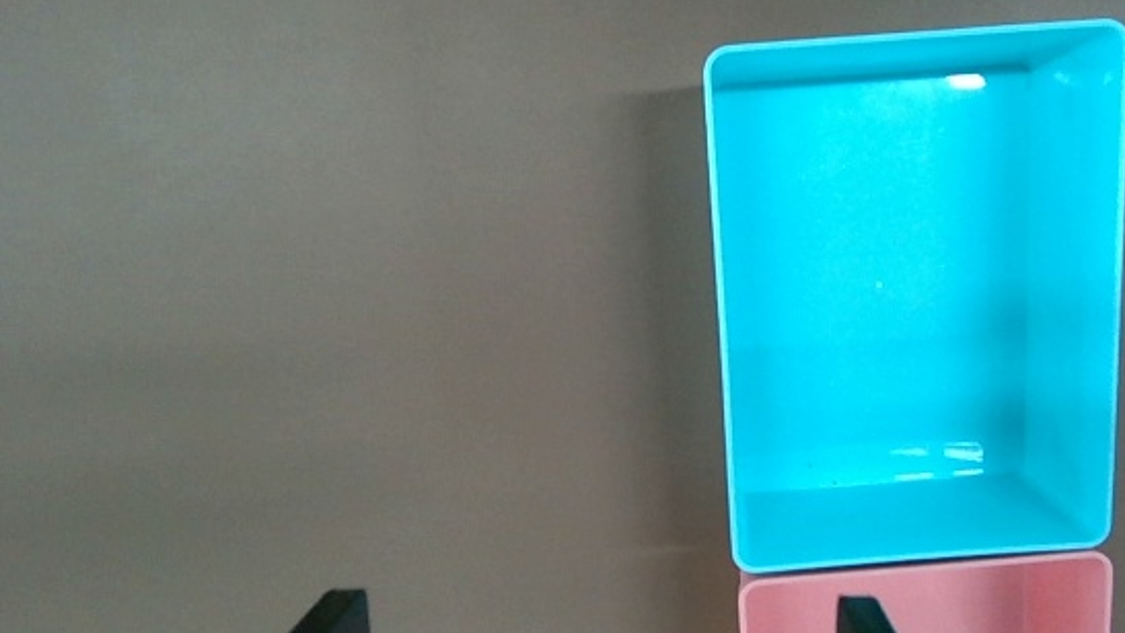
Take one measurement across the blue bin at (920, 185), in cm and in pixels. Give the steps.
Physical span: about 25.3 cm
Opposite edges: (718, 308), (1120, 285)
Span in the image = sqrt((1120 - 718)^2 + (308 - 285)^2) = 403 px
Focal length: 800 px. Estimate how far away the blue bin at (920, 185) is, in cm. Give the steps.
Depth = focal length * physical span / span in the image = 800 * 25.3 / 403 = 50.2 cm
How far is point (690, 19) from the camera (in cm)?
53.3
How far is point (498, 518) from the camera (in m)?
0.597
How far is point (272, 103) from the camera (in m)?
0.540
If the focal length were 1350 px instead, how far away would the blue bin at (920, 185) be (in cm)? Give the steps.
Depth = focal length * physical span / span in the image = 1350 * 25.3 / 403 = 84.8 cm
